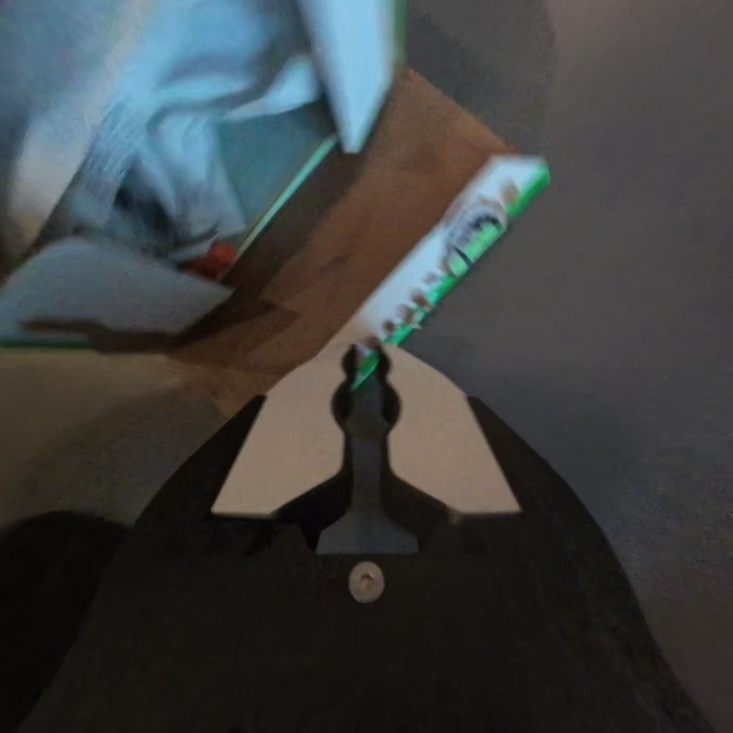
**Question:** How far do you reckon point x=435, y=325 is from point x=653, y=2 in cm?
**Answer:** I'd say 17.2 cm.

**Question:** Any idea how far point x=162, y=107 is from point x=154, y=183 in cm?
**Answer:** About 2.4 cm, straight-line.

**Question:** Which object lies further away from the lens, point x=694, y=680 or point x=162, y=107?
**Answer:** That would be point x=694, y=680.

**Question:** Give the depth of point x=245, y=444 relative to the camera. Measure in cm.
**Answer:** Its depth is about 7.9 cm.

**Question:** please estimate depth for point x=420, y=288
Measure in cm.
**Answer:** 14.7 cm.

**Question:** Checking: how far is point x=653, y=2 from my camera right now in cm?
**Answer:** Roughly 13.7 cm.

